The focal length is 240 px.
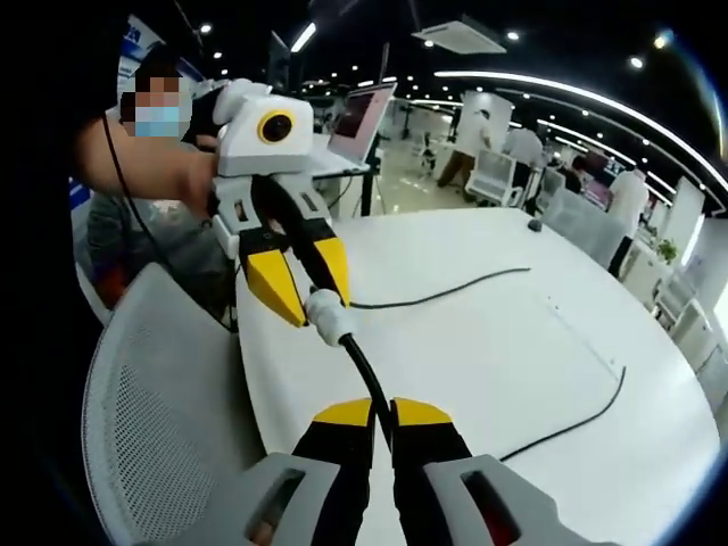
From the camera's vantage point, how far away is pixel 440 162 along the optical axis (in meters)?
3.67

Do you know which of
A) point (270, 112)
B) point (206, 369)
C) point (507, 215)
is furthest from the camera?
point (507, 215)

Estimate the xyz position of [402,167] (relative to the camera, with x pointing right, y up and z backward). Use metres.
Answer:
(0.570, 2.304, -4.442)

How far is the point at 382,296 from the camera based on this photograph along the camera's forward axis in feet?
1.38

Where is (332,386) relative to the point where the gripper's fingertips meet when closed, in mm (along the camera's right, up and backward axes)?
(-55, -68, -154)

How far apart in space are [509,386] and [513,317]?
0.16m

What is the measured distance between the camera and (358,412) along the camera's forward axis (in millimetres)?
86

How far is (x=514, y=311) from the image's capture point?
16.49 inches

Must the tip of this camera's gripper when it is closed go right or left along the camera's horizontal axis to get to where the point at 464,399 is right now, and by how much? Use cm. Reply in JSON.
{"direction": "right", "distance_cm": 11.5}

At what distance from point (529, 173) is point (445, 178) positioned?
160.0 cm

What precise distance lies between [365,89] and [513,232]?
0.69 metres

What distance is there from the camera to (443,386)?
0.29 metres

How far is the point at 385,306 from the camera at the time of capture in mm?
402

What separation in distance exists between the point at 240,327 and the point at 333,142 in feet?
2.19

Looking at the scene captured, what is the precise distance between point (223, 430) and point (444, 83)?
657.8 cm

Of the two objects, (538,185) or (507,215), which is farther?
(538,185)

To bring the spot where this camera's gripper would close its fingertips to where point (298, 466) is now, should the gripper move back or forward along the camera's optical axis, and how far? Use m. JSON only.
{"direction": "back", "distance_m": 0.077}

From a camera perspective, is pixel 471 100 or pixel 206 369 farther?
pixel 471 100

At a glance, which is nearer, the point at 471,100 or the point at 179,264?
the point at 179,264

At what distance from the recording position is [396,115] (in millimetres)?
4762

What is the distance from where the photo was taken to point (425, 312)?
400 mm

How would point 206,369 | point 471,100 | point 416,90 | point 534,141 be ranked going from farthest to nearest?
point 416,90 → point 471,100 → point 534,141 → point 206,369

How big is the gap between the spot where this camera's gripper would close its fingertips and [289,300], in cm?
7.3

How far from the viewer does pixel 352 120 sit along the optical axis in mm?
614

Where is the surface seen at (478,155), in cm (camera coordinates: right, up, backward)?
(112.4, 136.6, -215.5)

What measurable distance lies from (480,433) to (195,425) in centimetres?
32.8

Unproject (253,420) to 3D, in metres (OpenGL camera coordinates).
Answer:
(-0.156, -0.178, -0.245)
